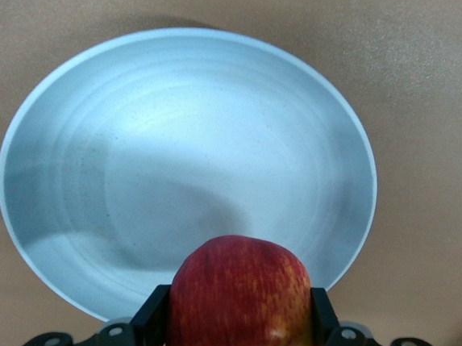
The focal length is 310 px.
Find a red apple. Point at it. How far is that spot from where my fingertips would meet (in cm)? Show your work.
Where the fingertips would meet: at (240, 311), depth ≈ 16.4 cm
Red apple: at (240, 306), depth ≈ 11.8 cm
Ahead = object depth - fingertip depth = 11.8 - 16.4 = -4.6 cm
Right of the fingertips ≈ 0.3 cm
Down from the fingertips ≈ -1.9 cm
Straight-line distance = sqrt(ahead^2 + right^2 + down^2) = sqrt((-4.6)^2 + 0.3^2 + (-1.9)^2) = 5.0 cm
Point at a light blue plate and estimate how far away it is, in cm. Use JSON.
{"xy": [160, 156], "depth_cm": 17.4}
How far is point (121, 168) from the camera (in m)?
0.17
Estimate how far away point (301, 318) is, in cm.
12.5
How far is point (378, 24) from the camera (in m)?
0.16
